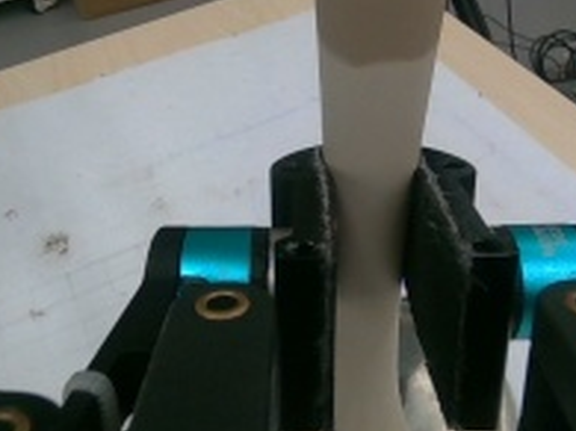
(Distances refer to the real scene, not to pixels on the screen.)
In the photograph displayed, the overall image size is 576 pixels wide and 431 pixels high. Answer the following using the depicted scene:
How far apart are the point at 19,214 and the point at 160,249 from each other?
0.415 meters

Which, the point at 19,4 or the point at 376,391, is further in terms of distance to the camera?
the point at 19,4

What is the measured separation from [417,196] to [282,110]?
42.9 centimetres

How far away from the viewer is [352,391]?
119 mm

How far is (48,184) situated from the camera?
48.2 centimetres

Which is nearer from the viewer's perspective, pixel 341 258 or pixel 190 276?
pixel 190 276

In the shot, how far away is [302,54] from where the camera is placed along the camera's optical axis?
569 mm

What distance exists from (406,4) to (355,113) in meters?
0.018

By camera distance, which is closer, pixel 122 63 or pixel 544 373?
pixel 544 373

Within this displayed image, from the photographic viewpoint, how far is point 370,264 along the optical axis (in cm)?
10.5

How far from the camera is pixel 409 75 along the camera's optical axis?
8.6 centimetres

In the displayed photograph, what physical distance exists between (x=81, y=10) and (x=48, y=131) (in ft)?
5.159

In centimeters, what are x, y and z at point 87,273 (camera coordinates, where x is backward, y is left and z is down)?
(-42.1, 13.0, 3.7)

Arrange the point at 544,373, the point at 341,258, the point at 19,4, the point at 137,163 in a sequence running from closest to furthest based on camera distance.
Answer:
the point at 544,373, the point at 341,258, the point at 137,163, the point at 19,4

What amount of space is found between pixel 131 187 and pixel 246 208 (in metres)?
0.091

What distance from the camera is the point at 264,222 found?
0.436 metres

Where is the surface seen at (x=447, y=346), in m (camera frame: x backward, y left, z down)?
(-0.085, -0.021, 0.017)

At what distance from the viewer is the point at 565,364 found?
6.3cm

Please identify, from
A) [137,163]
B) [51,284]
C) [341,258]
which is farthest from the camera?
[137,163]

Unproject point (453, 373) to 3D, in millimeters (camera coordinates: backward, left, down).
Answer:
(-83, -21, 20)

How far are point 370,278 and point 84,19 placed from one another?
79.93 inches

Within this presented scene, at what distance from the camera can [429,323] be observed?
3.63 inches

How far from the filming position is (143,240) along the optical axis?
0.436 m
